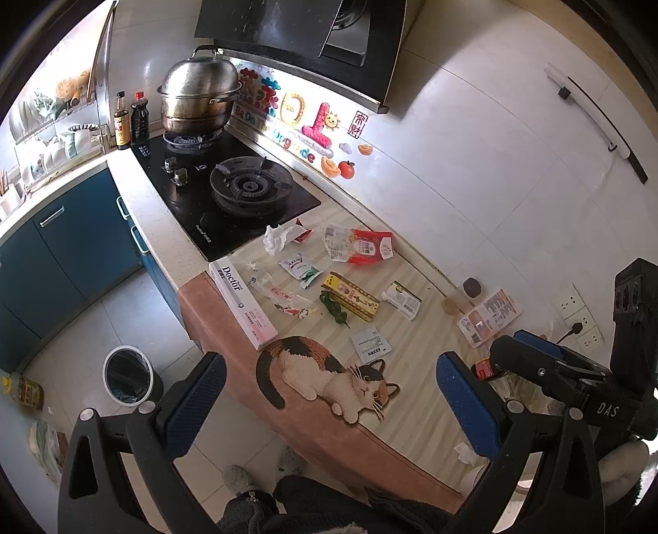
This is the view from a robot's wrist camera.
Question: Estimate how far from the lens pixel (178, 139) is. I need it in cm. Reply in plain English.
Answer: Pixel (178, 139) lies at roughly 65.1 cm from the camera.

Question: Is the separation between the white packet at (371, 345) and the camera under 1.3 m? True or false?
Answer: true

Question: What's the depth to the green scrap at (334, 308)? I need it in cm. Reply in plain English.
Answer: In camera coordinates, the green scrap at (334, 308) has a depth of 53.7 cm.

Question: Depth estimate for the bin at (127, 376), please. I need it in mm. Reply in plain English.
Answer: Measured from the camera, the bin at (127, 376) is 742 mm away.

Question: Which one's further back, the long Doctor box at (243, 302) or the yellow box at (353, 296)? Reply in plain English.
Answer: Of the pair the long Doctor box at (243, 302) and the yellow box at (353, 296), the one farther out is the yellow box.

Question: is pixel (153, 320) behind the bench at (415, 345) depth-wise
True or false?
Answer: true

